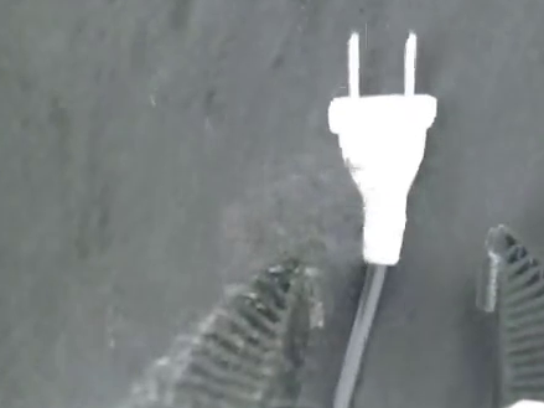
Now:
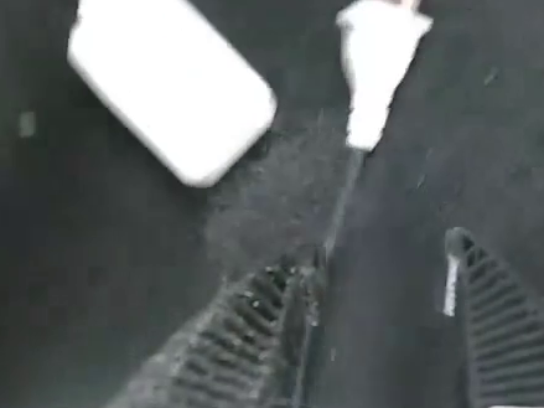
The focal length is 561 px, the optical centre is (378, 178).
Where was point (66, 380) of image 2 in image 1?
out of view
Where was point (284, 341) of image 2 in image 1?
on the gripper
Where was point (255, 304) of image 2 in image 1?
on the gripper
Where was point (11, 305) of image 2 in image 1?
out of view
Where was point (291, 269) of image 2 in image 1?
on the gripper
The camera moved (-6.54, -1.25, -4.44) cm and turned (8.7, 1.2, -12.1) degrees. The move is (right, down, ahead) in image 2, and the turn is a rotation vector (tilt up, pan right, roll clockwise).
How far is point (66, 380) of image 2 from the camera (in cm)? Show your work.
In image 1: out of view, so can't triangulate
Depth ≈ 16.5 cm
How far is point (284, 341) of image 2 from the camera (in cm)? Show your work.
In image 1: it moves with the camera, so can't triangulate
Depth ≈ 10.0 cm
